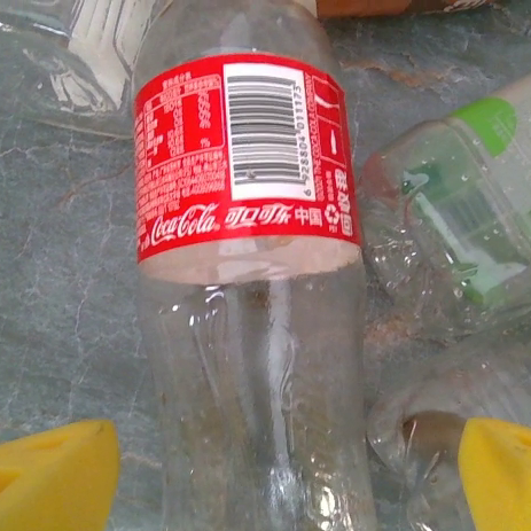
Which way must the crowding green-labelled bottle at [513, 219] move to reach the red-labelled bottle at [250, 161], left or right?
Options: left | right
left
down or up in the image to keep the gripper away from the crowding green-labelled bottle at [513, 219]?
Options: up | down
down
